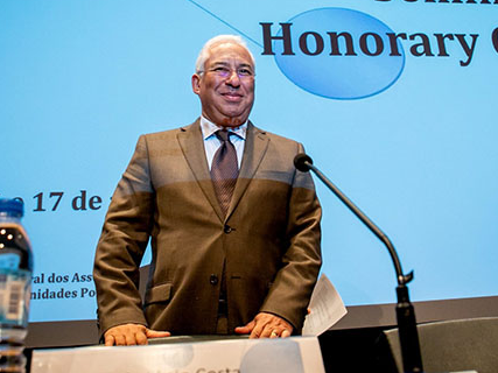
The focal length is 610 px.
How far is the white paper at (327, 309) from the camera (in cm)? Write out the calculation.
Opposite edges: (325, 274), (305, 336)
Real span ≈ 16.4 cm
Span in pixels = sqrt((325 - 305)^2 + (336 - 274)^2) = 65 px
Depth = focal length * real span / span in pixels = 610 * 16.4 / 65 = 153.9 cm
